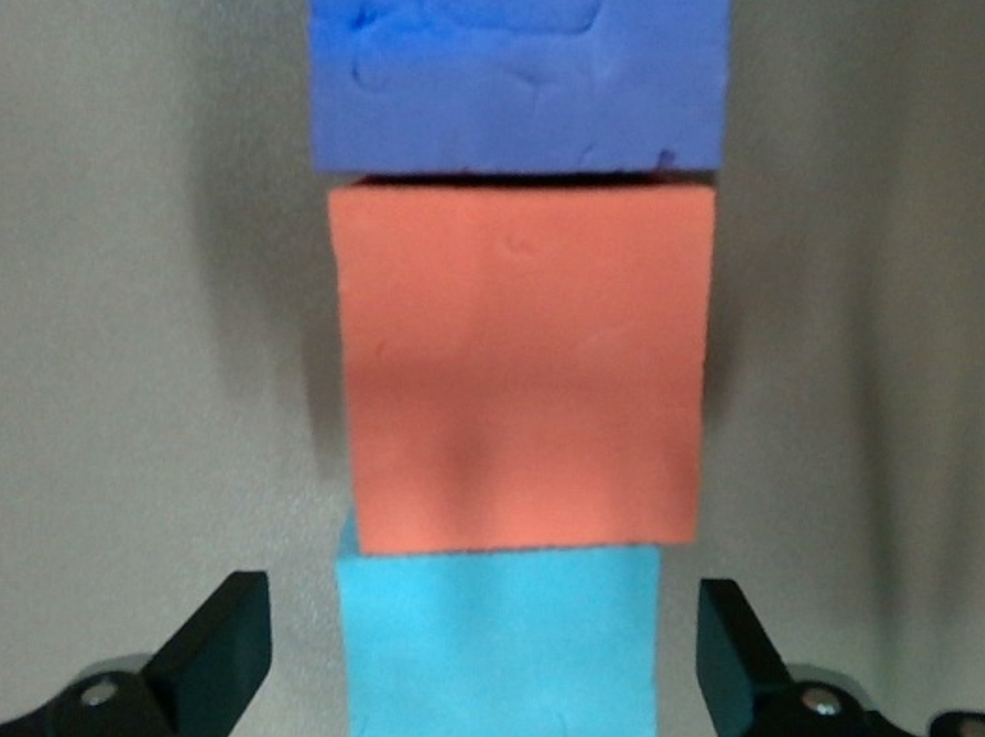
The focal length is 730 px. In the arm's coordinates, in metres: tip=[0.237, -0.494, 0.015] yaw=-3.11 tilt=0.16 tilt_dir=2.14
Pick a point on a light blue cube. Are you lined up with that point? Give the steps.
Light blue cube: pixel (498, 661)
Where the gripper would land: (485, 616)
Error right in the image ≈ 0.002 m
Error up in the image ≈ 0.011 m, after correcting for the viewing angle (in raw pixels, the point is below the landing spot)
Image right, in the arm's axes = (cos(yaw), sin(yaw)) = (cos(-3.11), sin(-3.11)) = (-1.000, -0.032)
Image up, in the arm's axes = (-sin(yaw), cos(yaw)) = (0.032, -1.000)
Move = error right * image right + error up * image up = 0.002 * (-1.000, -0.032) + 0.011 * (0.032, -1.000) = (-0.002, -0.011) m
Goal = tip + move = (0.237, -0.494) + (-0.002, -0.011) = (0.235, -0.505) m
Distance to move = sqrt((-0.002)^2 + (-0.011)^2) = 0.011 m
Lined up (within 0.02 m)? 0.011 < 0.02, so yes
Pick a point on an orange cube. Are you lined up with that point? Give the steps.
Orange cube: pixel (522, 362)
Where the gripper would land: (485, 616)
Error right in the image ≈ 0.008 m
Error up in the image ≈ 0.067 m
Image right, in the arm's axes = (cos(yaw), sin(yaw)) = (cos(-3.11), sin(-3.11)) = (-1.000, -0.032)
Image up, in the arm's axes = (-sin(yaw), cos(yaw)) = (0.032, -1.000)
Move = error right * image right + error up * image up = 0.008 * (-1.000, -0.032) + 0.067 * (0.032, -1.000) = (-0.006, -0.067) m
Goal = tip + move = (0.237, -0.494) + (-0.006, -0.067) = (0.231, -0.561) m
Distance to move = sqrt((-0.006)^2 + (-0.067)^2) = 0.067 m
Lined up (within 0.02 m)? 0.067 >= 0.02, so no
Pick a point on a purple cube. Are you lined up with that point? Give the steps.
Purple cube: pixel (522, 25)
Where the gripper would land: (485, 616)
Error right in the image ≈ 0.009 m
Error up in the image ≈ 0.118 m
Image right, in the arm's axes = (cos(yaw), sin(yaw)) = (cos(-3.11), sin(-3.11)) = (-1.000, -0.032)
Image up, in the arm's axes = (-sin(yaw), cos(yaw)) = (0.032, -1.000)
Move = error right * image right + error up * image up = 0.009 * (-1.000, -0.032) + 0.118 * (0.032, -1.000) = (-0.005, -0.118) m
Goal = tip + move = (0.237, -0.494) + (-0.005, -0.118) = (0.232, -0.612) m
Distance to move = sqrt((-0.005)^2 + (-0.118)^2) = 0.118 m
Lined up (within 0.02 m)? 0.118 >= 0.02, so no
